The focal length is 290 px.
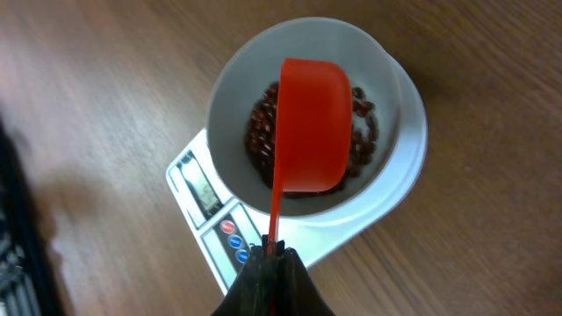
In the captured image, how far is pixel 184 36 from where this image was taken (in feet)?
1.08

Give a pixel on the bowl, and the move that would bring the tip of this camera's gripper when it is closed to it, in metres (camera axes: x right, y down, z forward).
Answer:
(237, 79), offset (-0.028, -0.089, 0.101)

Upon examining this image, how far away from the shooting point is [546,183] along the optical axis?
0.18 metres

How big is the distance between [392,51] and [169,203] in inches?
10.13

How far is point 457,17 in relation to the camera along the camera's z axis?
221 mm

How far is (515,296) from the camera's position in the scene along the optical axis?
180 millimetres

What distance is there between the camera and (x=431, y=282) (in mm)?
198

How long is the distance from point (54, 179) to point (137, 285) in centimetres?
20.6

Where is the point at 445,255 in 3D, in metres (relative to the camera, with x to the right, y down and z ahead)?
(0.117, 0.069, 0.198)

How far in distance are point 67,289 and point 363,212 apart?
0.36 meters

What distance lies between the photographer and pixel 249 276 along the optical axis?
0.235 ft

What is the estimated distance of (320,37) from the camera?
17.8cm

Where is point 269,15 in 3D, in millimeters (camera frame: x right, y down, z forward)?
(-10, -145, 290)

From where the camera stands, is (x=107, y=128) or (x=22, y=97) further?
(x=22, y=97)

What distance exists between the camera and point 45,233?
37.1cm

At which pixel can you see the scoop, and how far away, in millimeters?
(312, 123), 101 millimeters

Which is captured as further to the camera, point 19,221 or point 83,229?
point 19,221

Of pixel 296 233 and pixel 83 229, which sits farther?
pixel 83 229

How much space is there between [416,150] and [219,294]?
0.21 m
